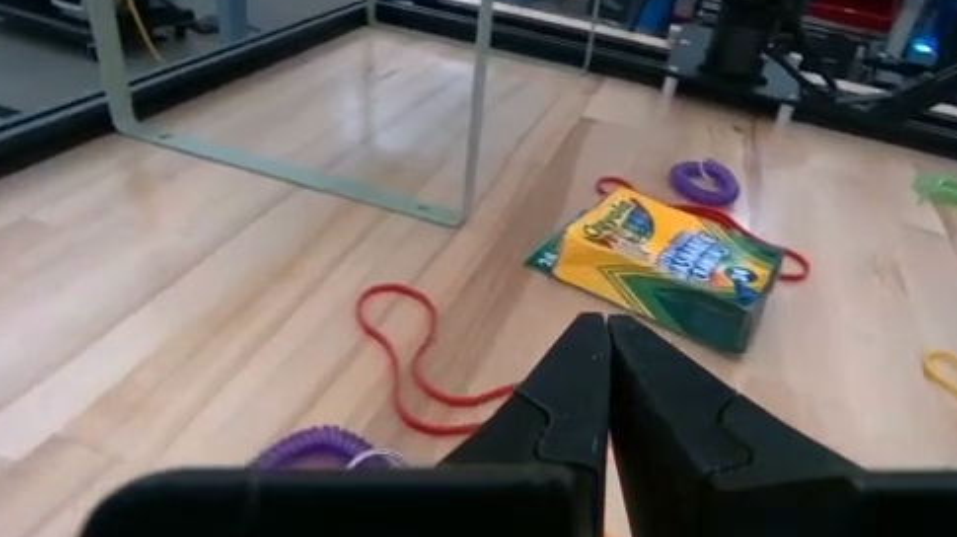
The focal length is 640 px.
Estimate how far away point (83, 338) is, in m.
0.247
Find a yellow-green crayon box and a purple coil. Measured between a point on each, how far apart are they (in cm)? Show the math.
Yellow-green crayon box: pixel (656, 259), depth ≈ 31.5 cm
Purple coil: pixel (322, 441), depth ≈ 21.8 cm
Gap in the image plane ≈ 14.3 cm
Depth gap = 31.5 - 21.8 = 9.7 cm
Distance = √(gap in the image plane² + depth gap²) = √(14.3² + 9.7²) = 17.3 cm
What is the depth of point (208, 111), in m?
0.428
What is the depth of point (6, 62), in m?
2.228
